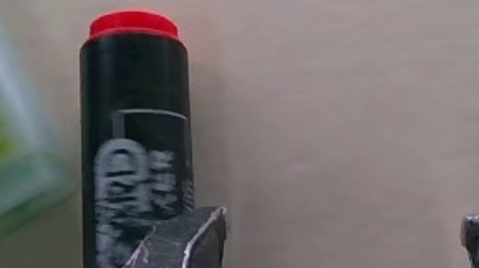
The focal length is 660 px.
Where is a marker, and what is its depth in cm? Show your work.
Position in the image: (136, 172)
Edges: (81, 160), (190, 157)
Span in the image = sqrt((190 - 81)^2 + (160 - 157)^2) = 109 px
True span ≈ 1.8 cm
Distance = focal length * true span / span in the image = 660 * 1.8 / 109 = 10.9 cm
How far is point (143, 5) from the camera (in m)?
0.131
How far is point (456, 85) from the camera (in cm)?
13.0
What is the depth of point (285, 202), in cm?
12.3
